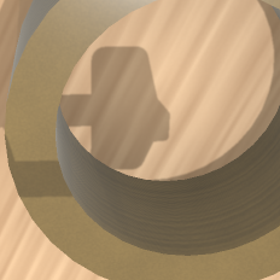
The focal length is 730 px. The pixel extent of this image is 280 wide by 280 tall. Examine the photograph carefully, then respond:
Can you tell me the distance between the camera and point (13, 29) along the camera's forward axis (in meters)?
0.228

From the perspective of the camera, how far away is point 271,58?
0.242m

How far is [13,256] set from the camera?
0.858 ft

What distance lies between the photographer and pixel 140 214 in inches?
9.02

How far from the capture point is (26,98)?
18.7 cm

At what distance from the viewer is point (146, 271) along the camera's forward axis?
213 mm
